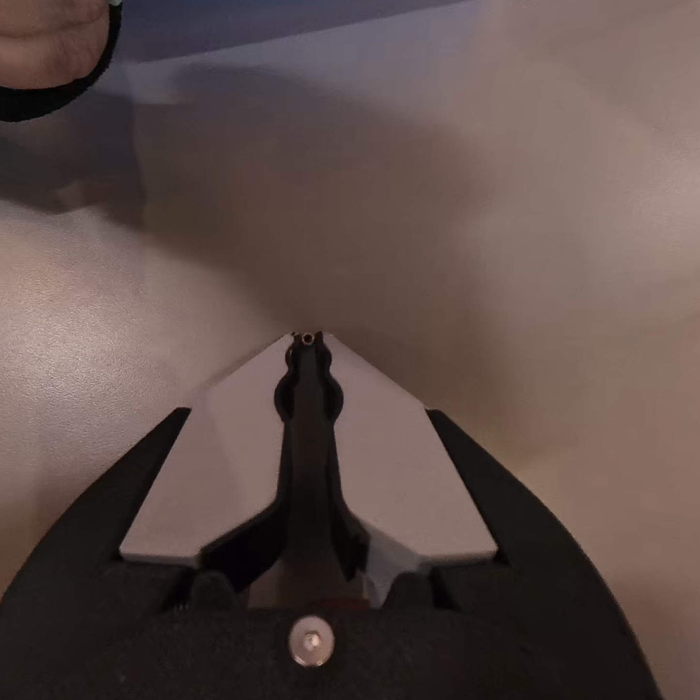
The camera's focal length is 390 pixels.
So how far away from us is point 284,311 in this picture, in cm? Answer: About 15.8 cm
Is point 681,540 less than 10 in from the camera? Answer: Yes
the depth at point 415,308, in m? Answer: About 0.166 m
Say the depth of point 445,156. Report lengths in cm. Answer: About 19.1 cm
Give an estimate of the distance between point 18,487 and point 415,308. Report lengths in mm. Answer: About 164 mm
